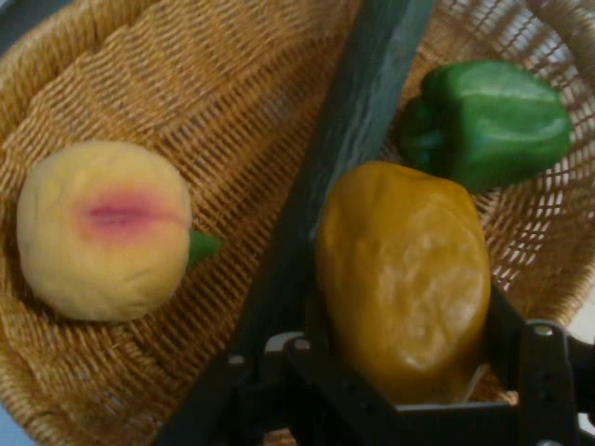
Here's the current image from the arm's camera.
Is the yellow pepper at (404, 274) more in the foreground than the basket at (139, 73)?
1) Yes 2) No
1) Yes
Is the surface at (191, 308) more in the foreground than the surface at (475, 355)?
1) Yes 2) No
2) No
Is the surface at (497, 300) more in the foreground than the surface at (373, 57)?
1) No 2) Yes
2) Yes
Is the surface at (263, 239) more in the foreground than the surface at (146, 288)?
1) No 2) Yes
1) No
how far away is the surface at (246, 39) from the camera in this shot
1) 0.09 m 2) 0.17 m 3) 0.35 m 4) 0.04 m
3) 0.35 m
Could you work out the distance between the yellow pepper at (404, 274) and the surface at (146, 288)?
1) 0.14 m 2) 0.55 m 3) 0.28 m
1) 0.14 m
